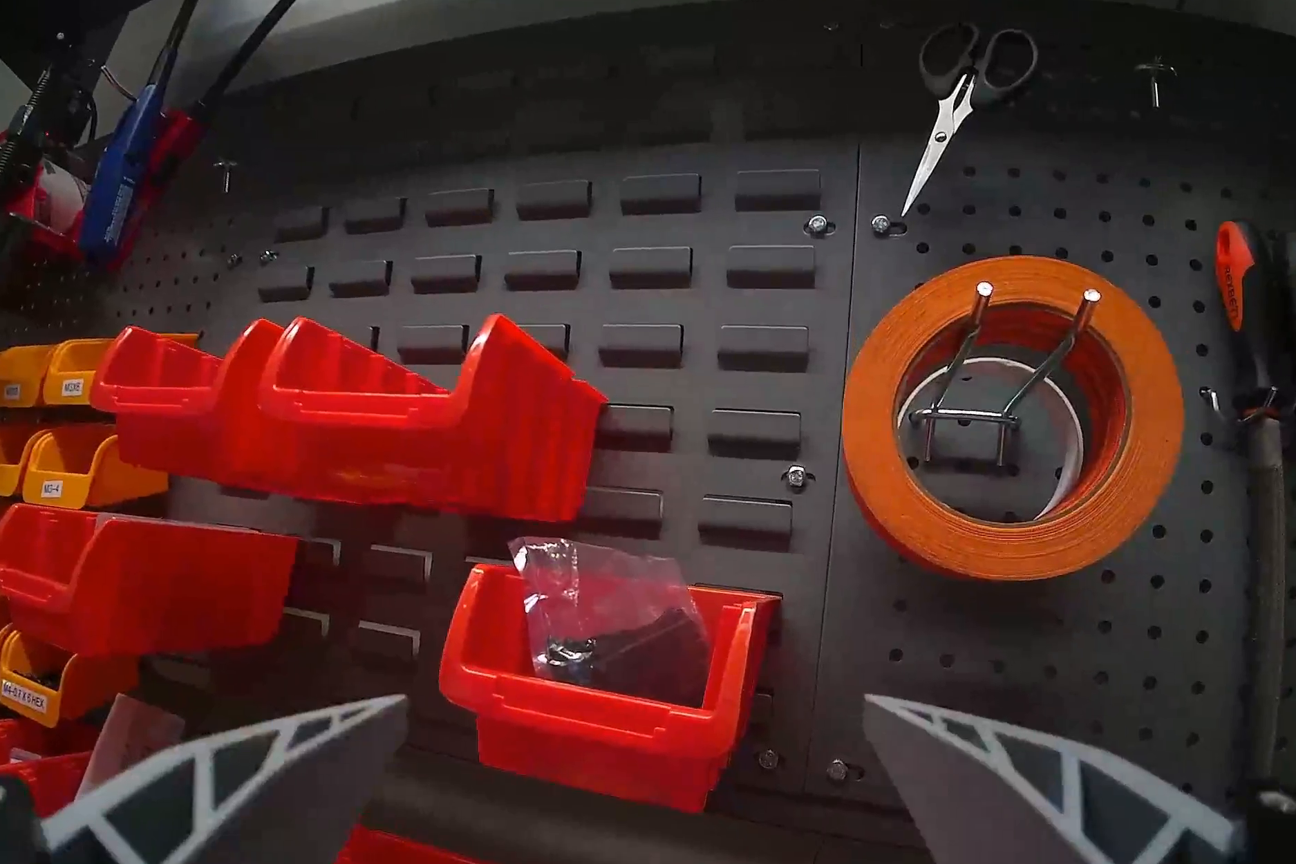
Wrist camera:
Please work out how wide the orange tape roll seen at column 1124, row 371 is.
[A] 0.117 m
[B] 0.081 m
[A]
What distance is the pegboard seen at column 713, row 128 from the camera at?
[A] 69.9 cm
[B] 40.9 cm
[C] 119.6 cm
[B]
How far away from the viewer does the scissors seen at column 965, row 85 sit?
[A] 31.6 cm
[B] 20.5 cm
[A]
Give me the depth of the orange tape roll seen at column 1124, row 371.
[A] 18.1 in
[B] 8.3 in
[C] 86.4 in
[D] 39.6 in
[B]
